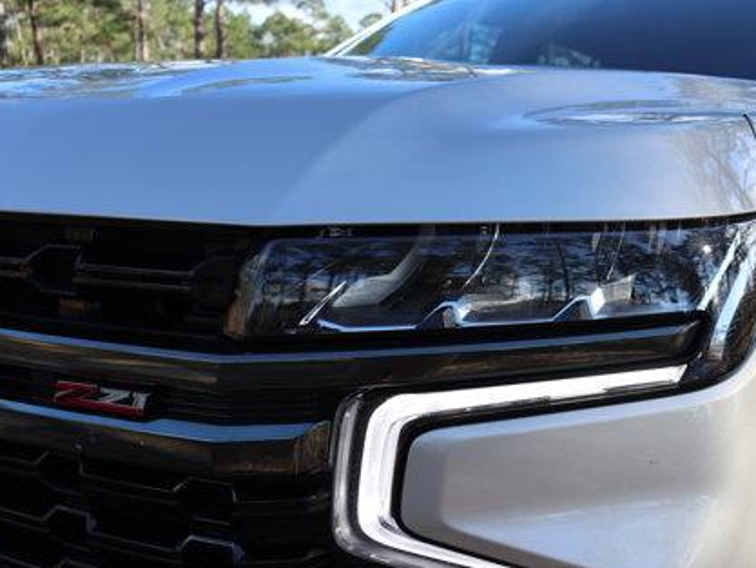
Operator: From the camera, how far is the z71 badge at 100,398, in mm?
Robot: 1614
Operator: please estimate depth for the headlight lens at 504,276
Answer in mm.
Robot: 1597
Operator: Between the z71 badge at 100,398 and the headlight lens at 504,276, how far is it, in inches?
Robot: 18.9
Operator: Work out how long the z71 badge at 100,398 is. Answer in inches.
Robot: 4.2
